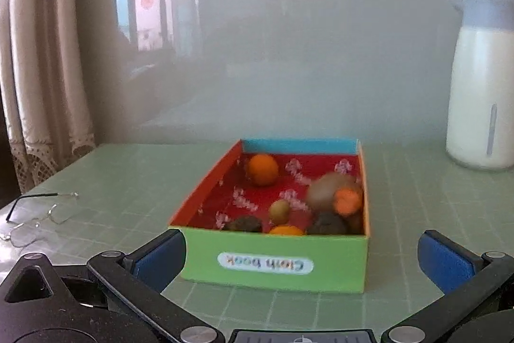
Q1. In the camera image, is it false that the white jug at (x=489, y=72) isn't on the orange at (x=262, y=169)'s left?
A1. no

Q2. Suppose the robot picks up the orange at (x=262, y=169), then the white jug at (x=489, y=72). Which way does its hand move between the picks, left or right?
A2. right

